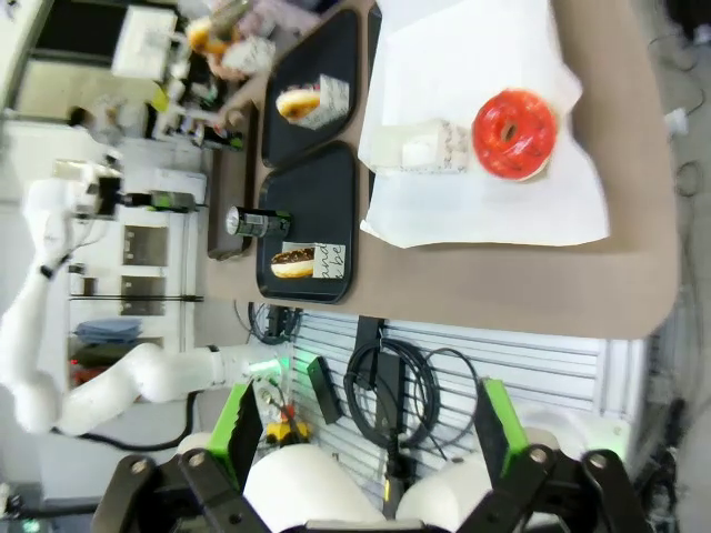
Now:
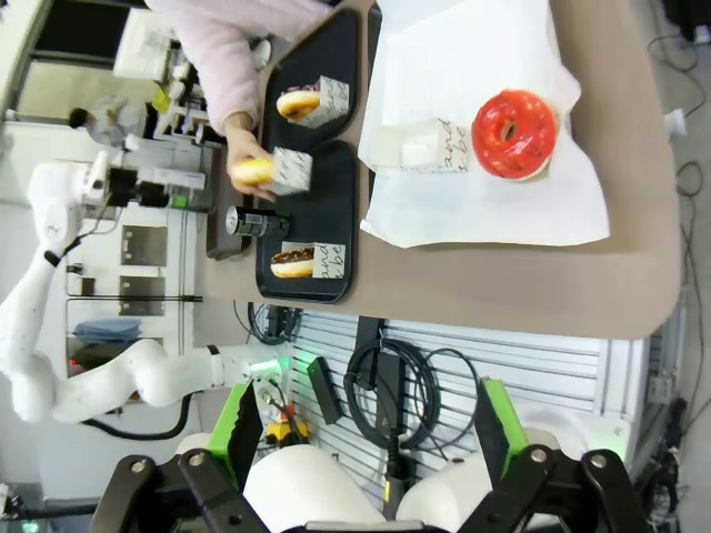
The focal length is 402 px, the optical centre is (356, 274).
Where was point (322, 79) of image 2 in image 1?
[322, 78]
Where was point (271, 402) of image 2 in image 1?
[271, 402]
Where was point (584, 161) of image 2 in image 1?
[584, 161]
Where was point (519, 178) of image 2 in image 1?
[518, 178]
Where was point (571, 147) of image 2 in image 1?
[571, 147]
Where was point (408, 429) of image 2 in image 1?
[407, 428]
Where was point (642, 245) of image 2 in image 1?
[642, 246]
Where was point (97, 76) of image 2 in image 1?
[95, 75]
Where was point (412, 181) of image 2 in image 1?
[412, 181]
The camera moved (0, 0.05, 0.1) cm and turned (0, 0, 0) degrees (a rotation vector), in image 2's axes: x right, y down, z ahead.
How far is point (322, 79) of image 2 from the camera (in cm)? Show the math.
Same point in image 1: (322, 78)
Lens distortion: too large to triangulate
Depth by eye ≈ 59.1 cm
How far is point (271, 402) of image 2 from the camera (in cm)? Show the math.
Same point in image 1: (271, 402)
Lens distortion: small
Without the rotation = (271, 402) rotated by (0, 0, 0) degrees = (271, 402)
Disparity in x = 271 - 271 = 0 px, too small to triangulate
Depth by eye ≈ 103.6 cm
